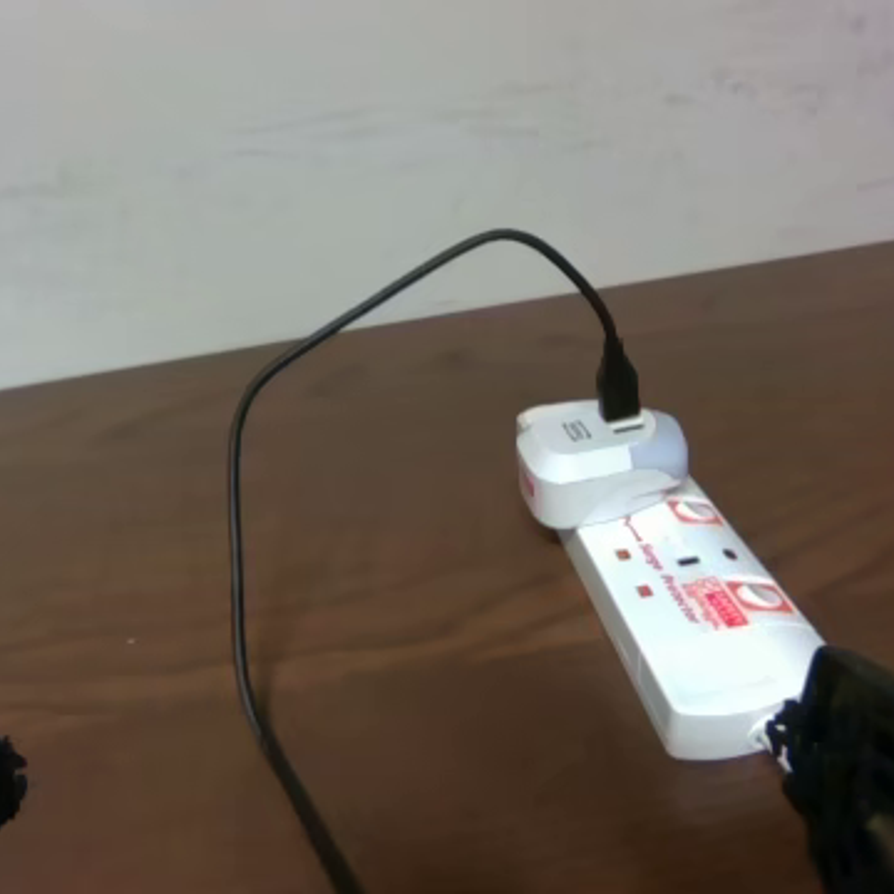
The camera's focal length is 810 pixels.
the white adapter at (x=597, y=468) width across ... 5 cm
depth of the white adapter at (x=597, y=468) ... 33 cm
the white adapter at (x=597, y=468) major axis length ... 7 cm
